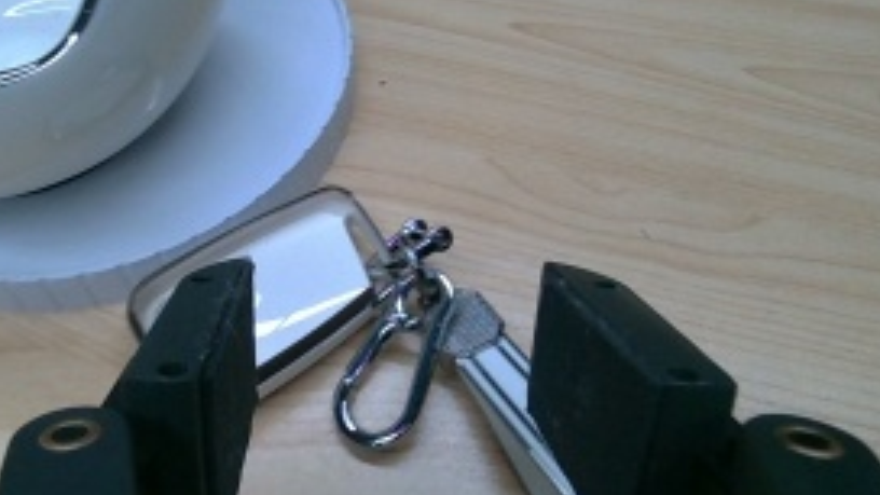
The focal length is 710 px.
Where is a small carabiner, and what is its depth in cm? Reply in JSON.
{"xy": [399, 318], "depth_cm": 17.2}
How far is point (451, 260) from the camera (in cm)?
19.1
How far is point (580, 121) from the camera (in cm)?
21.4
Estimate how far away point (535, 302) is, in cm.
18.3
